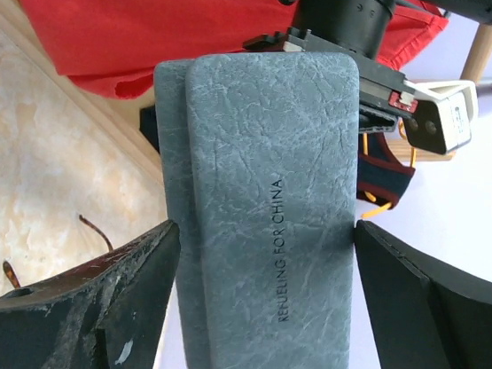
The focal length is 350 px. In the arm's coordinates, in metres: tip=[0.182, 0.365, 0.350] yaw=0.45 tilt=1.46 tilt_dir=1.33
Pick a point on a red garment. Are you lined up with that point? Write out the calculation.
Red garment: at (107, 22)
Going straight down, the gripper lands at: (269, 228)
Error right in the image ≈ 0.158 m, ignoring height (the point only appears left of the landing spot because of the viewpoint)
Error up in the image ≈ 0.176 m
Image right, in the arm's axes = (cos(yaw), sin(yaw)) = (cos(0.45), sin(0.45)) = (0.900, 0.435)
Image up, in the arm's axes = (-sin(yaw), cos(yaw)) = (-0.435, 0.900)
Move = error right × image right + error up × image up = 0.158 × (0.900, 0.435) + 0.176 × (-0.435, 0.900) = (0.066, 0.227) m
Target = tip + move = (0.182, 0.365) + (0.066, 0.227) = (0.248, 0.592) m
Length of the move = √(0.066² + 0.227²) = 0.236 m
Lined up (within 0.02 m)? 0.236 ≥ 0.02, so no
